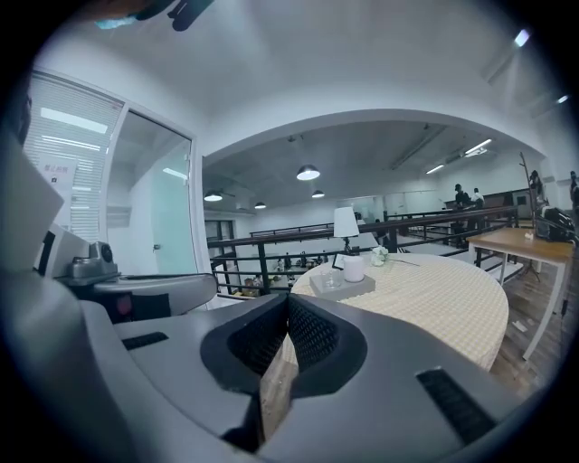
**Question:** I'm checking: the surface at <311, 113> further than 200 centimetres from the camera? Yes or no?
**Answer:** no

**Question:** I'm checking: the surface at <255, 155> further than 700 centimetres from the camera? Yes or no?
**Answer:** no

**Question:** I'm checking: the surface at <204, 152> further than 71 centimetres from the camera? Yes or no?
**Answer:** yes

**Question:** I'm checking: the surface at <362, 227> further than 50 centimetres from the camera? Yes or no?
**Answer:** yes

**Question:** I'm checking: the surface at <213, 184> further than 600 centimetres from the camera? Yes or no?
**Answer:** no

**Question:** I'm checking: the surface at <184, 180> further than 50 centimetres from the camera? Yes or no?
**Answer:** yes

